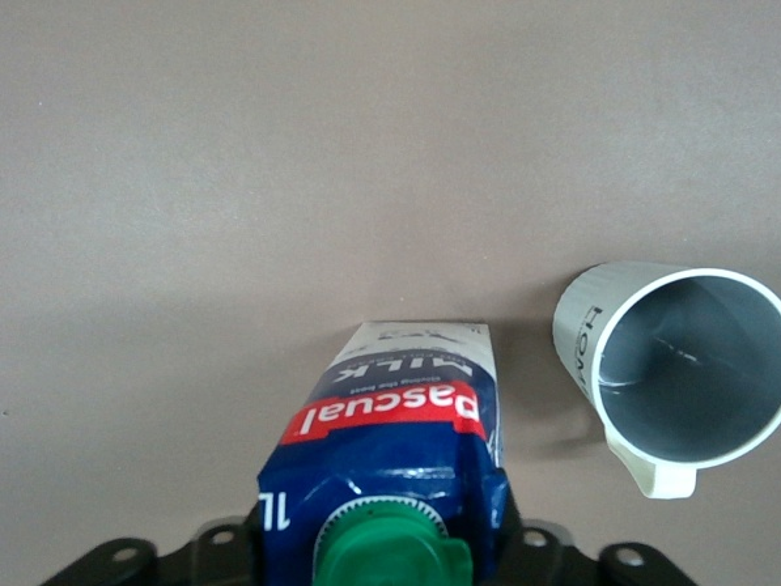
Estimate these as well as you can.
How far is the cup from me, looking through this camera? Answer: 27.3 centimetres
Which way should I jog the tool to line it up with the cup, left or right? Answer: right
